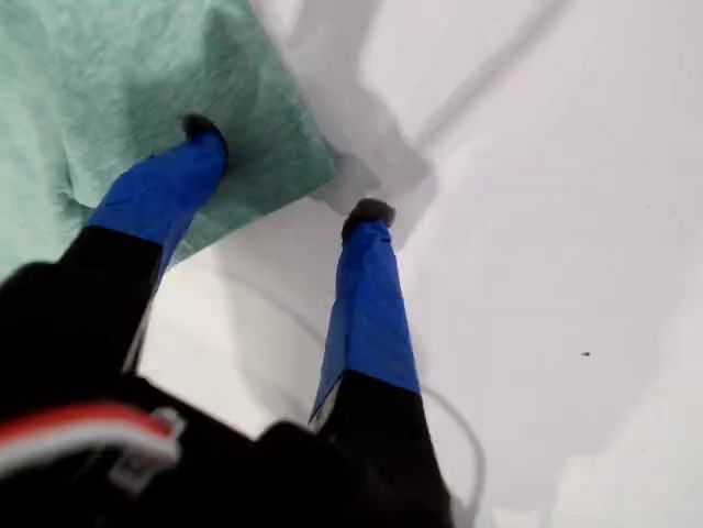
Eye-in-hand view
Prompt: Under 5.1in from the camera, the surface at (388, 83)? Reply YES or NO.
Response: NO.

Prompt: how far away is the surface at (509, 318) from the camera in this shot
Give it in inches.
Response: It's roughly 9.1in from the lens.

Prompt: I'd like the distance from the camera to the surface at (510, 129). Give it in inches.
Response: Its depth is about 7.5in.

